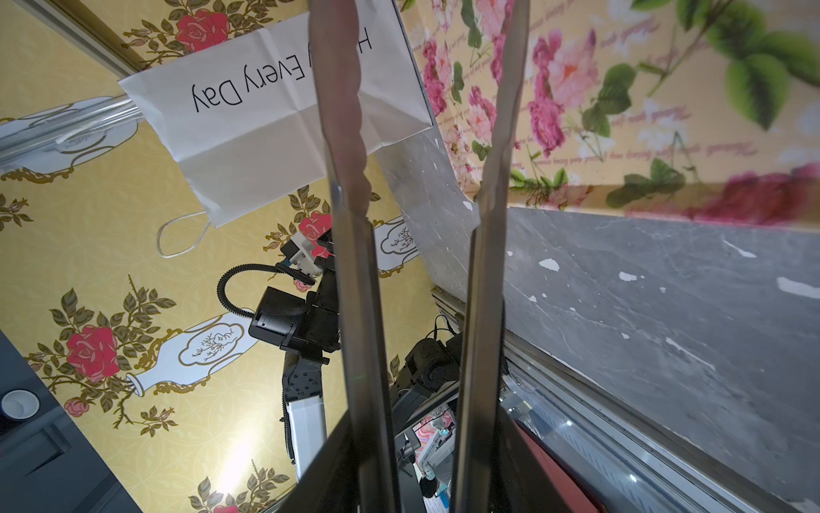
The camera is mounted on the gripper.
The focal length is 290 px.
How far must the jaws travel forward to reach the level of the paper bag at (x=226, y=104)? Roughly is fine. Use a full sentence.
For the fingertips to be even with the paper bag at (x=226, y=104), the arm must advance 26 cm.
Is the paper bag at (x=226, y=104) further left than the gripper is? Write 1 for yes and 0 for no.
1
